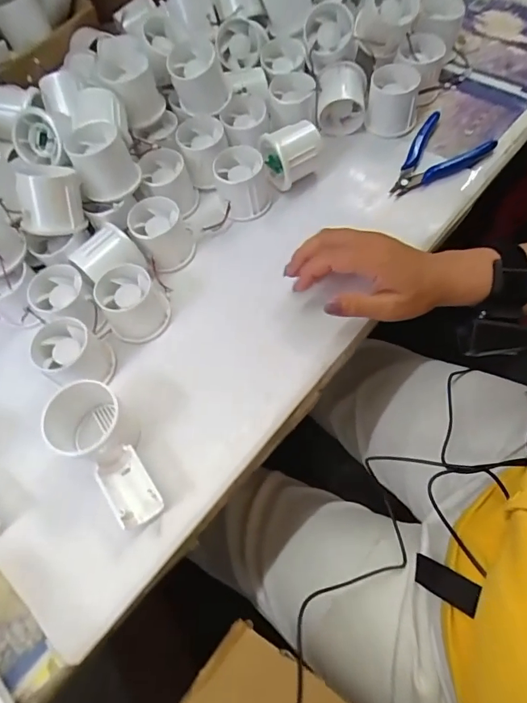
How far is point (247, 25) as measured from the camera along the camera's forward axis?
0.50 m

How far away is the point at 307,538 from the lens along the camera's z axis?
1.680 feet

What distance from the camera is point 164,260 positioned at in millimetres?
453

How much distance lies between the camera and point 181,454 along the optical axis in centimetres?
38.1

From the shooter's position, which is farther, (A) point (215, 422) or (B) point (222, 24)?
(B) point (222, 24)

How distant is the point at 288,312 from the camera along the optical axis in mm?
431

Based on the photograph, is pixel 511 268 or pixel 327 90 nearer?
pixel 511 268

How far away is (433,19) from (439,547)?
1.862 feet

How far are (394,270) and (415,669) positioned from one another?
34.9 centimetres

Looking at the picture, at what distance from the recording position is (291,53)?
51.9cm

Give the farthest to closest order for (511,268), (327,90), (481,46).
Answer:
(481,46), (327,90), (511,268)

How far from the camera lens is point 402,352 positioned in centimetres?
60.2

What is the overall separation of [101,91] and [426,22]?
14.53 inches

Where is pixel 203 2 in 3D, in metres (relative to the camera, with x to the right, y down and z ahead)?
(-0.069, -0.397, 0.516)

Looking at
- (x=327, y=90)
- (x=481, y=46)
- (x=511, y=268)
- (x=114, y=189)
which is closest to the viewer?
(x=511, y=268)

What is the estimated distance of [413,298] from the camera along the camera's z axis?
14.55 inches

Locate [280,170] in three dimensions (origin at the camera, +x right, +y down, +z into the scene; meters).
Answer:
(0.018, -0.192, 0.479)

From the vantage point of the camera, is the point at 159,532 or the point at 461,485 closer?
the point at 159,532

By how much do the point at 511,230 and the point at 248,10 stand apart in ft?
2.02

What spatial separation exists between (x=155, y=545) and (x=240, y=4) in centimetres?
57.5

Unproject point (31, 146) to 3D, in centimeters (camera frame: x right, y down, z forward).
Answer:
(-23.6, -20.8, 46.2)

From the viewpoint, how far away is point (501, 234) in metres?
0.87

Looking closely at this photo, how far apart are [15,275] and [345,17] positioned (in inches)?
16.95
